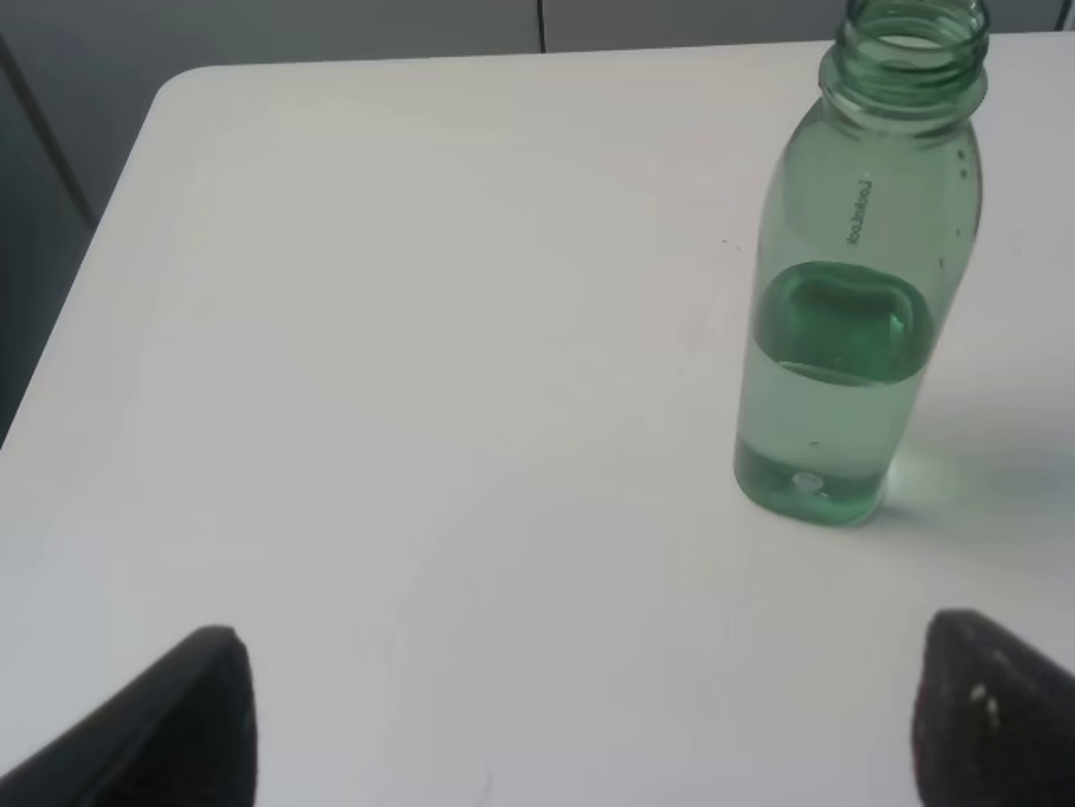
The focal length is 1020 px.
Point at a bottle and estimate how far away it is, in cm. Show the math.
Location: (849, 303)
Edges: (762, 228), (961, 277)
Size in pixels = √((961 - 762)² + (277 - 228)²) = 205 px
Actual size ≈ 6.4 cm
Depth = focal length · actual size / size in pixels = 1020 · 6.4 / 205 = 31.8 cm
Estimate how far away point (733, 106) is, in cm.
61.8
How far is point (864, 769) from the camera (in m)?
0.363
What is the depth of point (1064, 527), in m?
0.420
